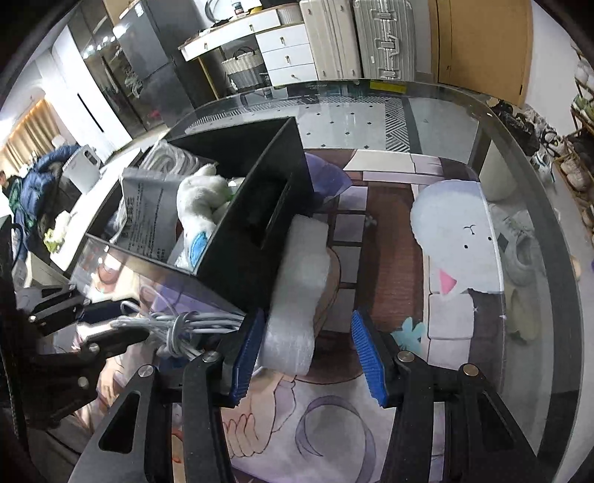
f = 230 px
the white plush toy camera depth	0.12 metres
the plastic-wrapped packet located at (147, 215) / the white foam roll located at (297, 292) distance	0.14 metres
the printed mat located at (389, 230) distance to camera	0.16 metres
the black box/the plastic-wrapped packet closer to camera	the black box
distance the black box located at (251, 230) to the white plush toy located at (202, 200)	0.04 metres
